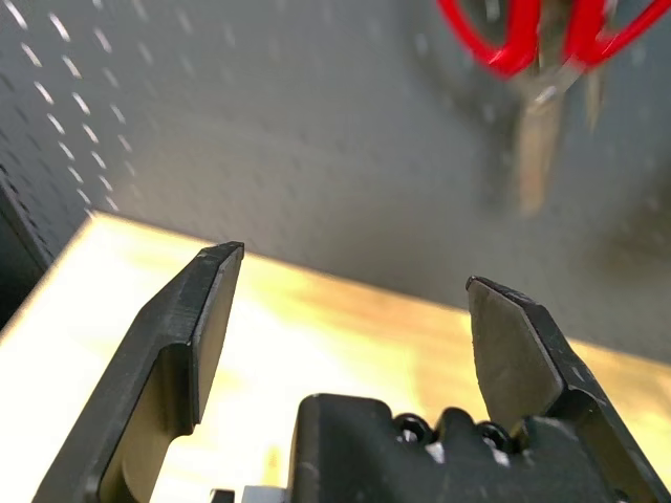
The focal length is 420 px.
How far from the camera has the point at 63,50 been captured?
0.220 m

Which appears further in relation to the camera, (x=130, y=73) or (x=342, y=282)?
(x=342, y=282)

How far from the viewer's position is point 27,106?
0.823 ft

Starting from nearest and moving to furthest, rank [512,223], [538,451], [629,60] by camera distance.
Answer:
[538,451]
[629,60]
[512,223]

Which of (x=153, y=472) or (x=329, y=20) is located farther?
(x=329, y=20)

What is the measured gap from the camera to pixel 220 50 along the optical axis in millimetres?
211

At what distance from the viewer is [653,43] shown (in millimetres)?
187

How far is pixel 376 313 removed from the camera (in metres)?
0.333

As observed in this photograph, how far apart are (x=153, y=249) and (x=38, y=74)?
5.87 inches

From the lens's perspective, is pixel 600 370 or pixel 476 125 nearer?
pixel 476 125

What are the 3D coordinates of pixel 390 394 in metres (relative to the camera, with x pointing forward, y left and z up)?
(0.292, -0.040, -0.099)

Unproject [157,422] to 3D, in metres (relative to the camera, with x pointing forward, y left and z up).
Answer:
(0.077, 0.033, -0.032)

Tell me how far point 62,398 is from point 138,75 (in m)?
0.212

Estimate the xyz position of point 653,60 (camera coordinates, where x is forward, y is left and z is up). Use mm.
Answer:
(193, -150, 90)

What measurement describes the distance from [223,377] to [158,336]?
230 mm

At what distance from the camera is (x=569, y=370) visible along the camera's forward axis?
0.078 m

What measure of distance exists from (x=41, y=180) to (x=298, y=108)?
20.7 centimetres

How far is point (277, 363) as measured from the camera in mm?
301

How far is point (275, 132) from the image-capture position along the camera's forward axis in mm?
248

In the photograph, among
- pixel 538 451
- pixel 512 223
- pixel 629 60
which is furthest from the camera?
pixel 512 223

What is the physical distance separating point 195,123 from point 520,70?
0.585 ft

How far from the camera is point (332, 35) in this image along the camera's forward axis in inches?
7.86

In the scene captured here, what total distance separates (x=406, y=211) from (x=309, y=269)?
0.105 m
